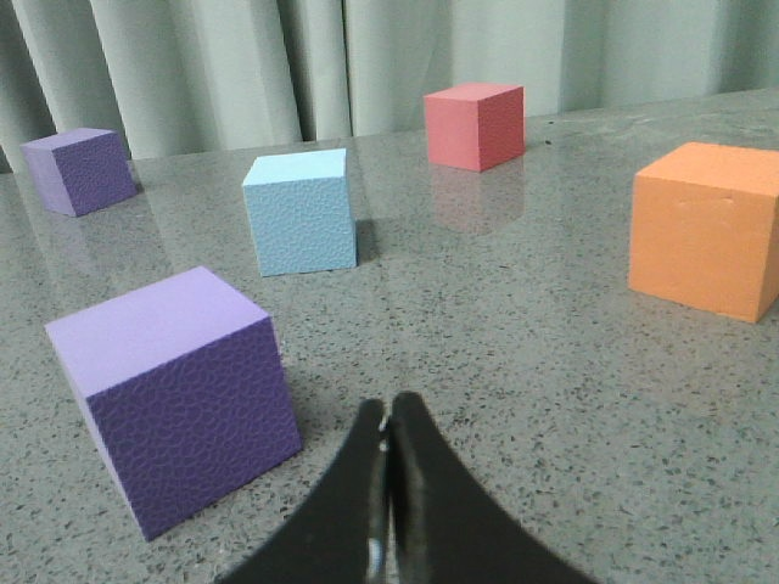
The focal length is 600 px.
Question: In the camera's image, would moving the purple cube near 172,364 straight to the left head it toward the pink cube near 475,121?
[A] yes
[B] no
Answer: B

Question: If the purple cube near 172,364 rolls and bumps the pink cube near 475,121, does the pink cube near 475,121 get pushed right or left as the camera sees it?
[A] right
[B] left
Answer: A

